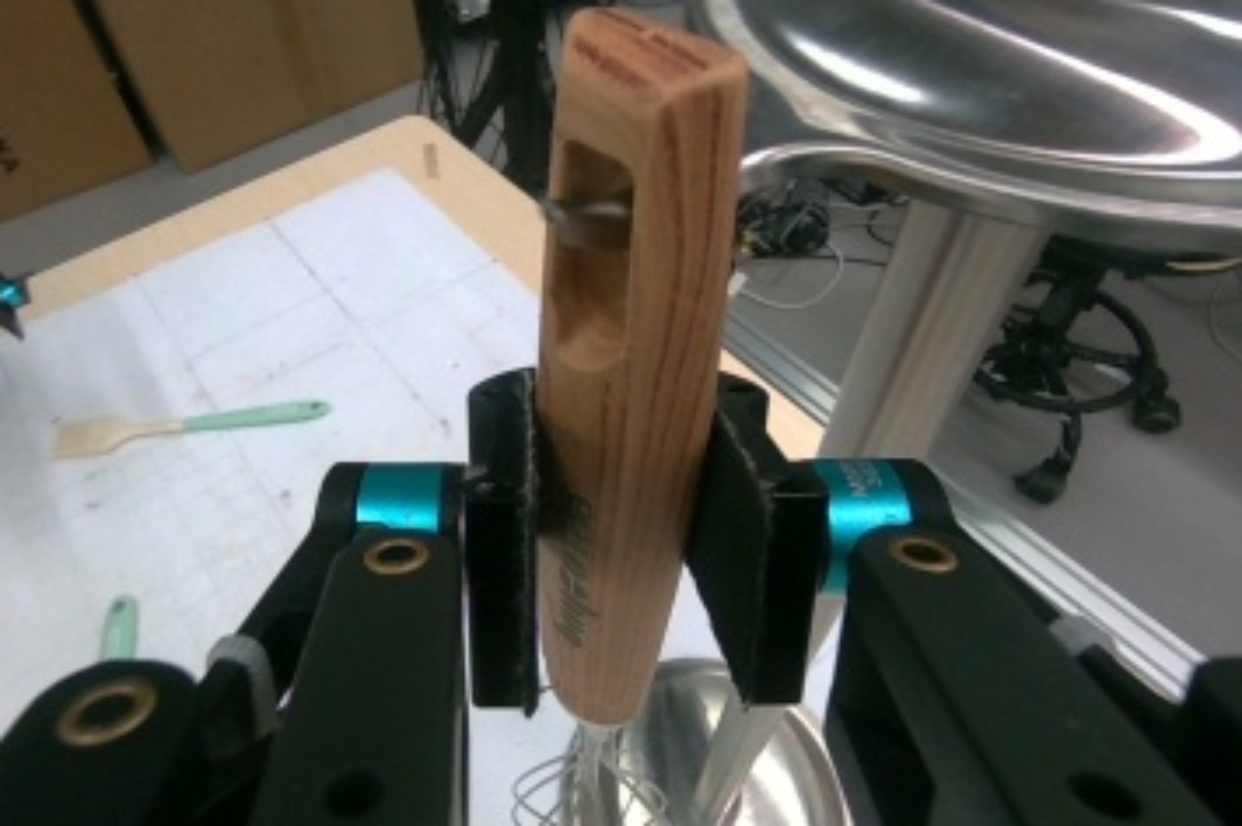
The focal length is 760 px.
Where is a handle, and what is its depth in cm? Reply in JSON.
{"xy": [652, 110], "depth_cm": 6.8}
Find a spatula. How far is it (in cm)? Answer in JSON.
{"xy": [92, 435], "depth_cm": 56.3}
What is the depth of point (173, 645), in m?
0.45
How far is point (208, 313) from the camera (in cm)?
64.0
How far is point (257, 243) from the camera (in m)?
0.69
